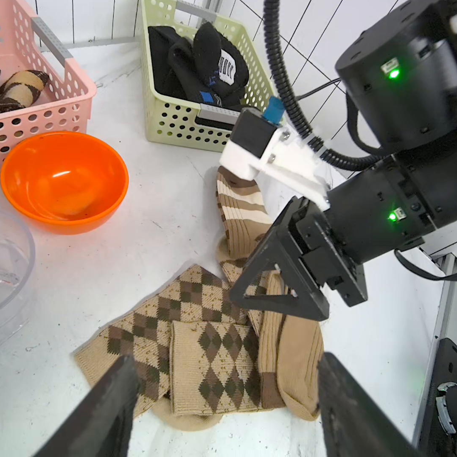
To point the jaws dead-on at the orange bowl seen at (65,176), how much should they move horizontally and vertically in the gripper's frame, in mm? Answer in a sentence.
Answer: The in-plane displacement from the gripper axis to the orange bowl seen at (65,176) amounts to 168mm left and 31mm down.
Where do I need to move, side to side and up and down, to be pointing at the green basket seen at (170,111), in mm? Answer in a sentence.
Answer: In its own frame, the gripper should go toward the green basket seen at (170,111) by 61mm left and 18mm up.
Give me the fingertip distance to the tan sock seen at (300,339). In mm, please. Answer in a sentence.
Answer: The separation between the fingertips and the tan sock seen at (300,339) measures 251mm.
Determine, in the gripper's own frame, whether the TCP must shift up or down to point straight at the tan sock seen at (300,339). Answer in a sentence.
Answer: In the tool frame, pointing straight at the tan sock seen at (300,339) requires the gripper to move down.
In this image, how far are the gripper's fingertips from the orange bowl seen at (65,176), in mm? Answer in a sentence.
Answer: Right now, the orange bowl seen at (65,176) is 290mm from the gripper tips.
